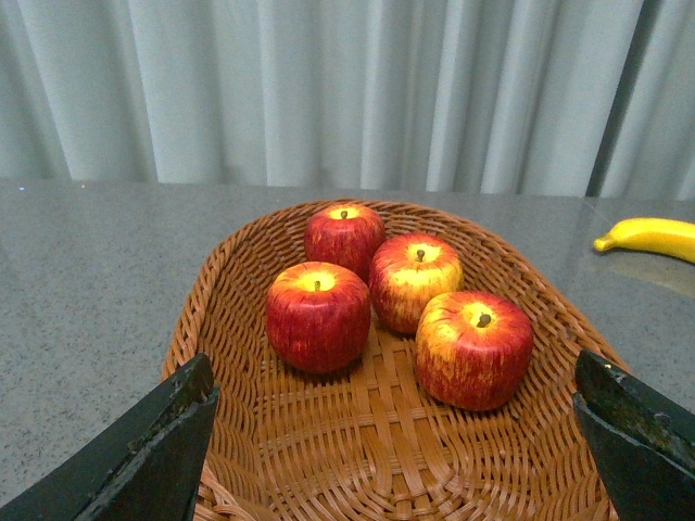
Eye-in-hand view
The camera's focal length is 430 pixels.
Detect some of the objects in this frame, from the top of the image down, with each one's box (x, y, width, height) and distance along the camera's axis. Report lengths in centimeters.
1. light gray curtain: [0, 0, 695, 199]; 59.5 cm
2. brown wicker basket: [163, 201, 461, 320]; 24.9 cm
3. red apple: [304, 203, 83, 80]; 34.2 cm
4. yellow banana: [594, 217, 101, 46]; 47.4 cm
5. red apple: [369, 232, 94, 102]; 30.6 cm
6. red apple: [266, 262, 105, 111]; 25.5 cm
7. red apple: [415, 291, 118, 120]; 23.9 cm

